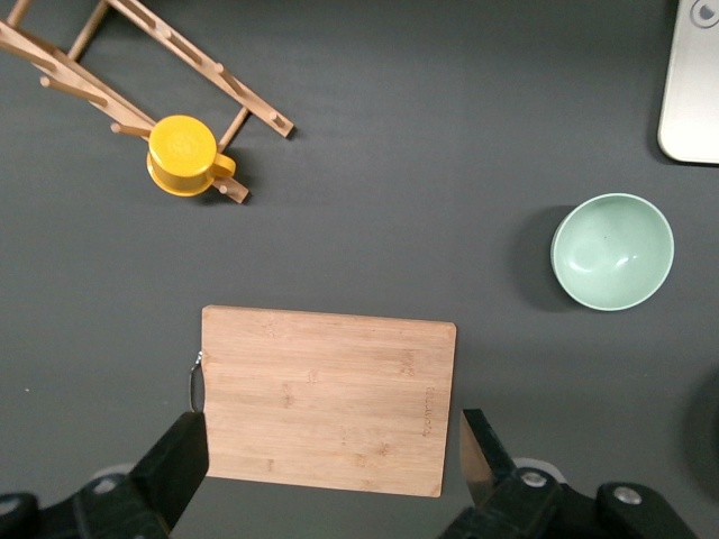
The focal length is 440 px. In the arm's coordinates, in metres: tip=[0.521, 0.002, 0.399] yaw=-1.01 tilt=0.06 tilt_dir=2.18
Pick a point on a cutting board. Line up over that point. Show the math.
Cutting board: at (330, 401)
Going straight down, the gripper lands at: (375, 293)
Error right in the picture ≈ -0.061 m
Error up in the picture ≈ -0.140 m
Picture right, in the arm's axes = (cos(yaw), sin(yaw)) = (cos(-1.01), sin(-1.01)) = (0.532, -0.847)
Picture up, in the arm's axes = (-sin(yaw), cos(yaw)) = (0.847, 0.532)
Move = error right · picture right + error up · picture up = -0.061 · (0.532, -0.847) + (-0.140) · (0.847, 0.532) = (-0.151, -0.023) m
Target = tip + move = (0.521, 0.002) + (-0.151, -0.023) = (0.370, -0.021) m
Distance to move = √((-0.151)² + (-0.023)²) = 0.153 m
Lined up already (within 0.02 m)? 0.153 ≥ 0.02, so no
